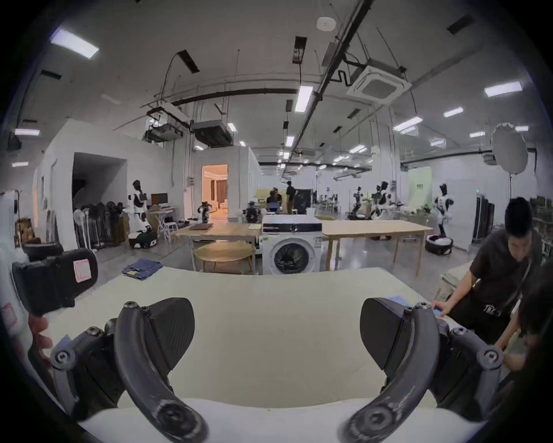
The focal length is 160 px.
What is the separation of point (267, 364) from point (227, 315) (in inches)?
12.29

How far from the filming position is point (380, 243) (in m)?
3.61

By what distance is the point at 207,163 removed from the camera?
6.00 meters

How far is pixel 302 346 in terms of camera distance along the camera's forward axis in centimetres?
47.9

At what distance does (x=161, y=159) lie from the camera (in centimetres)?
481.4

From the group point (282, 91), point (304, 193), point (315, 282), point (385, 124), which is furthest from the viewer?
point (304, 193)

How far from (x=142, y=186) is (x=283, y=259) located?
202.46 inches

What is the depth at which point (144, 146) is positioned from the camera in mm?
3845

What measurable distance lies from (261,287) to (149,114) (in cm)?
531.3

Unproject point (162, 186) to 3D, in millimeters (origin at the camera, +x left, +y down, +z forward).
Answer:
(4177, -1283, 4959)

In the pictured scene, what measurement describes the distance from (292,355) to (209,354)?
290 millimetres

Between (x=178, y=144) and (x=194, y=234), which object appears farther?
(x=178, y=144)

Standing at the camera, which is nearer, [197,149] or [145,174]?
[145,174]

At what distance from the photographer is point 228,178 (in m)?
6.17

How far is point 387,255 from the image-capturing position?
2.80m

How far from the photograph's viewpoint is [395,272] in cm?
206.4

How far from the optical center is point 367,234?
1.54m

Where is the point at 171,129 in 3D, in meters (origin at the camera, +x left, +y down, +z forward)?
(3.500, -3.066, 4.155)

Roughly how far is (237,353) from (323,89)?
447.4 cm

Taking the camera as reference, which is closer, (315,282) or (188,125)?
(315,282)

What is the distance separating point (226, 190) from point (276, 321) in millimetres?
6449

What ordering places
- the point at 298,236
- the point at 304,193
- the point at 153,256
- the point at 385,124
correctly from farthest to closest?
the point at 304,193 → the point at 385,124 → the point at 153,256 → the point at 298,236

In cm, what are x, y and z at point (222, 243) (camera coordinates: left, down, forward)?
(76.0, 31.0, 220.2)
